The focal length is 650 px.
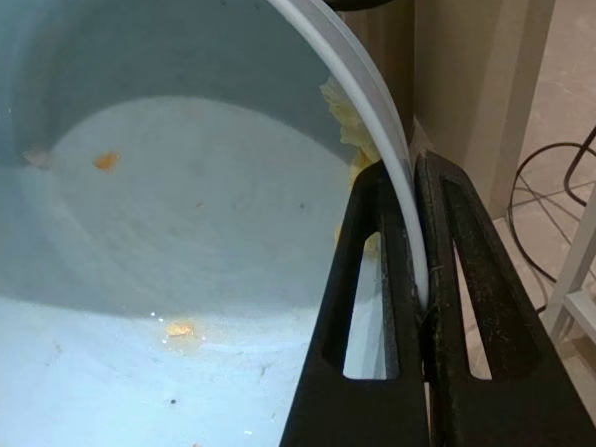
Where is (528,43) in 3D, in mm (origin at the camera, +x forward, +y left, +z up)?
(737, -274, 215)

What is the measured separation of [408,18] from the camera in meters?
0.903

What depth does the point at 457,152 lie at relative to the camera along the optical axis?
99.6cm

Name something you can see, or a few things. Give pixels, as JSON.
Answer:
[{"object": "dish", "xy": [16, 240]}]

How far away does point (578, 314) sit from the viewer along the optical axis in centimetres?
69.4

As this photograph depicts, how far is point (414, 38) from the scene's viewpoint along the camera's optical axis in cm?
101.7

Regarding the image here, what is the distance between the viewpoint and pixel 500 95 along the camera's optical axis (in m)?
0.815

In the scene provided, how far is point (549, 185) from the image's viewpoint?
1.009m

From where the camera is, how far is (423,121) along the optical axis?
1090mm

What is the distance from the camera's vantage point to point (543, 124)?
1108mm
